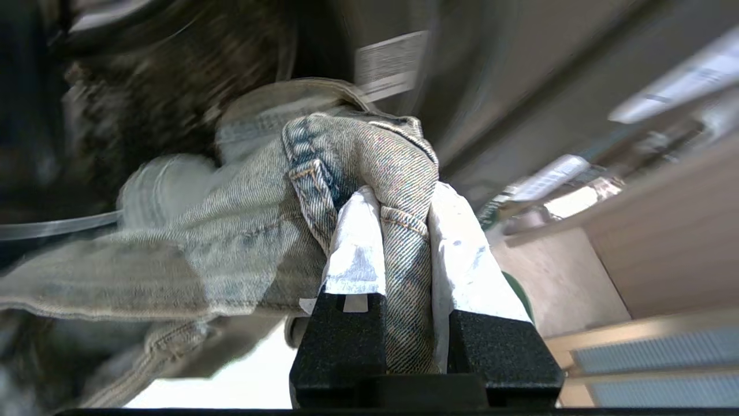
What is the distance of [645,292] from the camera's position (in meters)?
1.397

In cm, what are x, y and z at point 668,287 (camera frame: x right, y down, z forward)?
(107.6, 28.6, 133.3)

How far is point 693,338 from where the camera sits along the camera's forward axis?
789 mm

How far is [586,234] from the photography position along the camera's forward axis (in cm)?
154.7

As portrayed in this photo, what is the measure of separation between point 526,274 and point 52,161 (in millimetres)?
1277

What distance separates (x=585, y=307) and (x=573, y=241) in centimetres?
27.1

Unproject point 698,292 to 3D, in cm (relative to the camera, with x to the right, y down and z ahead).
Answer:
(112.2, 28.7, 126.4)

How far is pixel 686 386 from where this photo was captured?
32.09 inches

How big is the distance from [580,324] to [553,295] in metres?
0.137

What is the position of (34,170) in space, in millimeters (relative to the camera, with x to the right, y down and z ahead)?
(-474, -54, 517)

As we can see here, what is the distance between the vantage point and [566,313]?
1.282 metres

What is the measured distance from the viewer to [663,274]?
1343 millimetres

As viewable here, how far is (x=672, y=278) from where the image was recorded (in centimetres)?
131.8

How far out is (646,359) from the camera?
0.870 metres

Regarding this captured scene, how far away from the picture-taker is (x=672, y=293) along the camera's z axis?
1.325 m

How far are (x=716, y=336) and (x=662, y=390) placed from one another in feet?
0.630

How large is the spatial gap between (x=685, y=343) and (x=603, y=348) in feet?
0.611

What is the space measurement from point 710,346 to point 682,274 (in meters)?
0.658
